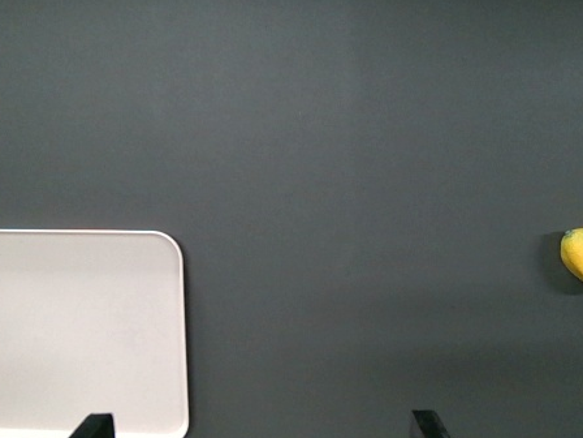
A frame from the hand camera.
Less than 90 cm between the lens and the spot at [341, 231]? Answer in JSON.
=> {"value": true}
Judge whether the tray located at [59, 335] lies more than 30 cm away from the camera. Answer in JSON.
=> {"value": true}
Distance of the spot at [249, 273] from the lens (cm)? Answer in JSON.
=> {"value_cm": 57.9}
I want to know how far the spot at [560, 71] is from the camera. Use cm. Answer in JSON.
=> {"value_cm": 53.4}
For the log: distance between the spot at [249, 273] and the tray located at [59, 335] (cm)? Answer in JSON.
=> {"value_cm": 24.8}
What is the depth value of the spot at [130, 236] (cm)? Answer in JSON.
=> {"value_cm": 58.6}
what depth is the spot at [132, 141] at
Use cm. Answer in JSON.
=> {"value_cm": 57.6}
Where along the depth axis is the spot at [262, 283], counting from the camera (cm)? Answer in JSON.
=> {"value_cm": 57.9}
